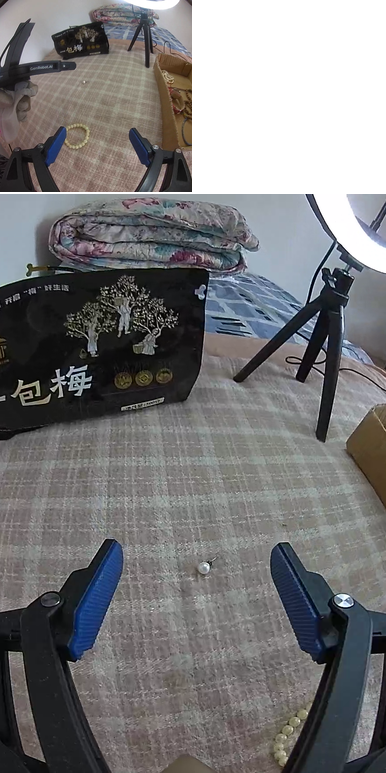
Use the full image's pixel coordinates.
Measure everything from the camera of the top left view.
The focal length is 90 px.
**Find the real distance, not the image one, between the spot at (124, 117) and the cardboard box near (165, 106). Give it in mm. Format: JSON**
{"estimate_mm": 91}

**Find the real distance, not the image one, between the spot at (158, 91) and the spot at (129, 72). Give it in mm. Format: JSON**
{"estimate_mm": 103}

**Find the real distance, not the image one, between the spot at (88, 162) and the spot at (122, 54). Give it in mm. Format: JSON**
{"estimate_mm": 373}

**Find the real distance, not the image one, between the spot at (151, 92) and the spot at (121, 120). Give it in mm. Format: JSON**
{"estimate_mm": 109}

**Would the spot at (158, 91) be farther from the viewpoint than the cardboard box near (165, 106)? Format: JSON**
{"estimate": true}

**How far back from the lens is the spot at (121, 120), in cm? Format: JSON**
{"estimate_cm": 17.9}

